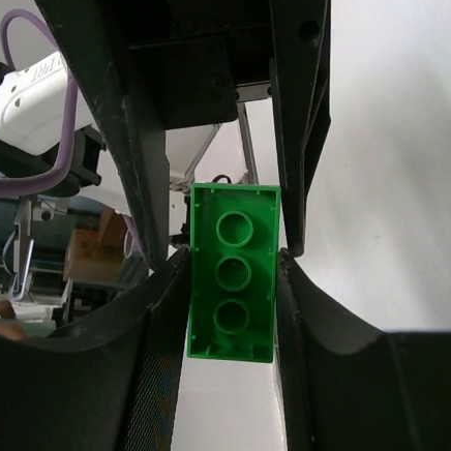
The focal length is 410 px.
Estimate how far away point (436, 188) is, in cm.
39.2
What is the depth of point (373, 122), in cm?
48.7
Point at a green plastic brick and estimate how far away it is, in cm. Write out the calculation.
Position in the image: (235, 218)
Endpoints: (228, 359), (236, 185)
Span in the image = √((236 − 228)² + (359 − 185)²) = 174 px
Actual span ≈ 6.2 cm
Distance = focal length × actual span ÷ span in the image = 410 × 6.2 ÷ 174 = 14.6 cm
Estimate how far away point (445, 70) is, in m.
0.41
